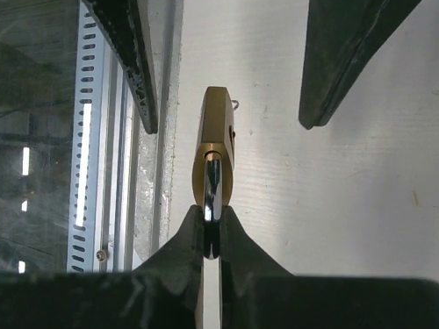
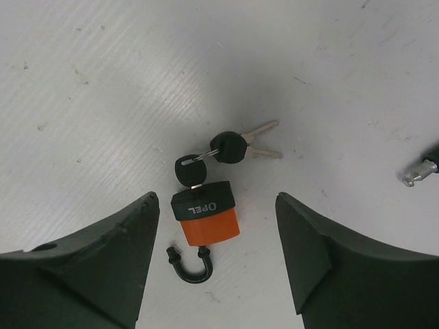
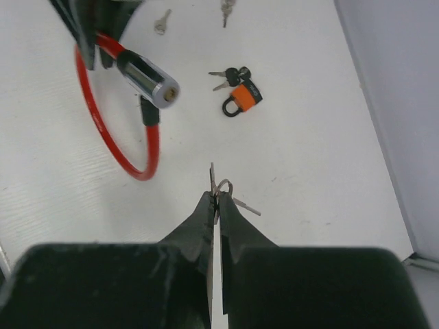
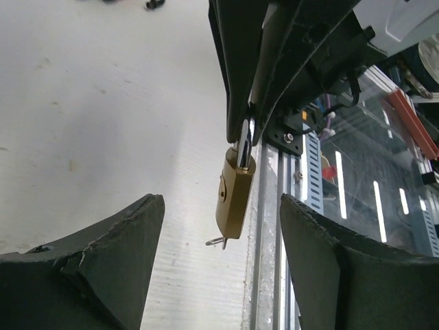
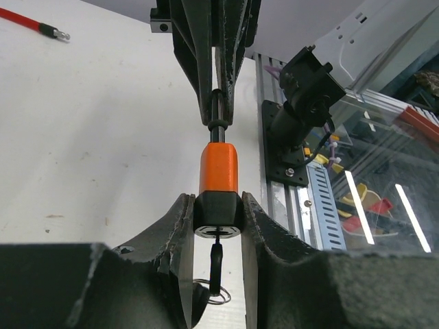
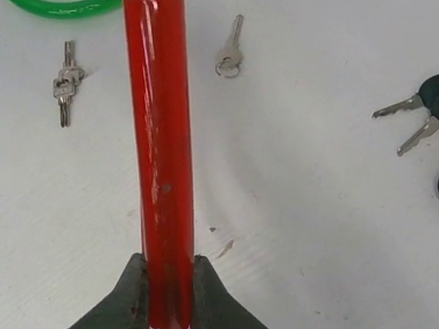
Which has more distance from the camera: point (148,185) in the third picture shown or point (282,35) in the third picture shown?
Point (282,35) in the third picture shown
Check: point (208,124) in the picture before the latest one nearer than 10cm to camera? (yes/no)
No
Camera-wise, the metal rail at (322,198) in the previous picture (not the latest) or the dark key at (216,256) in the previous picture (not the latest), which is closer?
The dark key
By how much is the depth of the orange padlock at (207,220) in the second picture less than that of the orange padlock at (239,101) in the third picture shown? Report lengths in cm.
26.2cm
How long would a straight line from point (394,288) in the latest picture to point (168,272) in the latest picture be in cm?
~20.8cm
